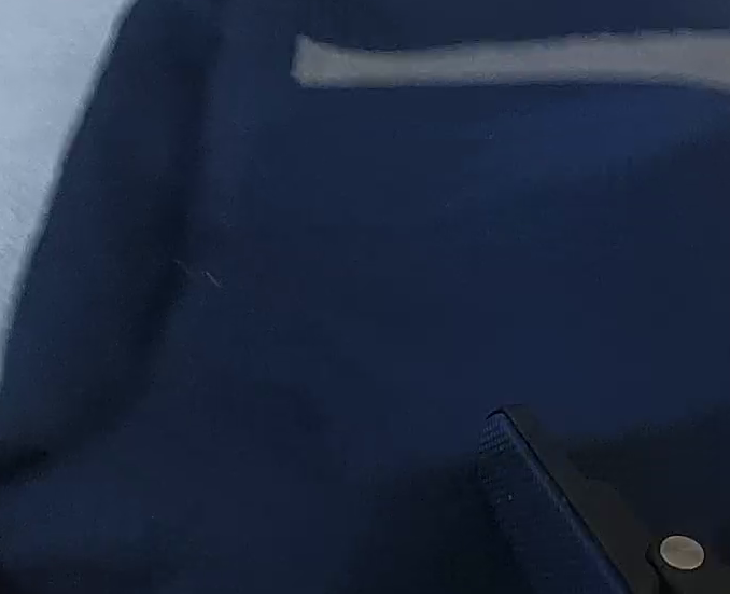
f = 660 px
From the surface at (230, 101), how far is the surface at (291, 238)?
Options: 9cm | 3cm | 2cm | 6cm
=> 6cm
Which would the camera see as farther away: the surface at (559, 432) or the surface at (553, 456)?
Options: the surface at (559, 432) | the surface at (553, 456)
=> the surface at (559, 432)
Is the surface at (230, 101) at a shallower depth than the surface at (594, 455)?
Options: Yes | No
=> No
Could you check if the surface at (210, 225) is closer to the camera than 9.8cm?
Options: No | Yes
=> No
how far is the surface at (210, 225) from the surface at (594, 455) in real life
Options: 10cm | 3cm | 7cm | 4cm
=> 10cm
